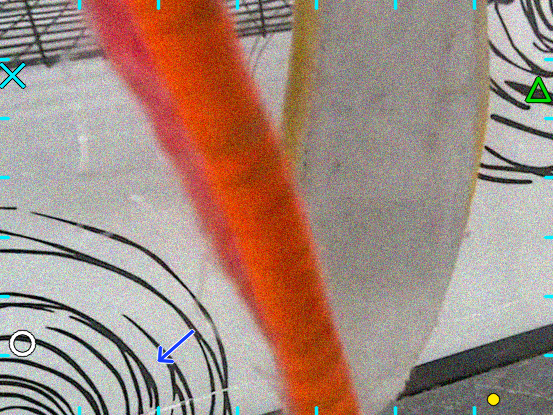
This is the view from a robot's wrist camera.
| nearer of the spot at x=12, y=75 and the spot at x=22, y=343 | The spot at x=12, y=75 |
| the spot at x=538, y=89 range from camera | 37.2 cm |
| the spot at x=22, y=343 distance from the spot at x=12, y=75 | 17.0 cm |
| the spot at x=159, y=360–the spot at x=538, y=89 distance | 33.3 cm |
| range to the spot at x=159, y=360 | 41.3 cm |
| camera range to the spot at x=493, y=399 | 36.7 cm |
